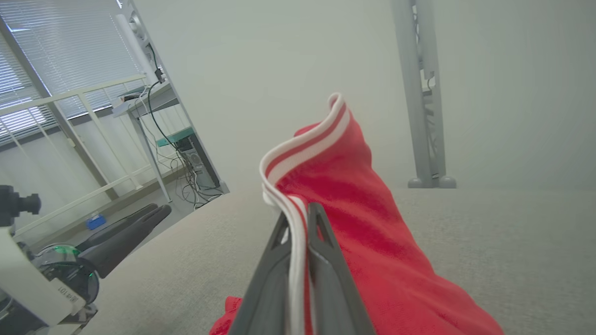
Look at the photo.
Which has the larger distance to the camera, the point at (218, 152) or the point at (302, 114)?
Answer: the point at (218, 152)
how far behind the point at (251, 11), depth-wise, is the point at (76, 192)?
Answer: ~135.3 cm
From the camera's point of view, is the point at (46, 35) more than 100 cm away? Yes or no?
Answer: yes
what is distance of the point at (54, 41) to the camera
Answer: ~212.1 cm
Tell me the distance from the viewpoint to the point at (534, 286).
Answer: ~18.3 cm
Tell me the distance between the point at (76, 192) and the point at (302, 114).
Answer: ~236.7 cm
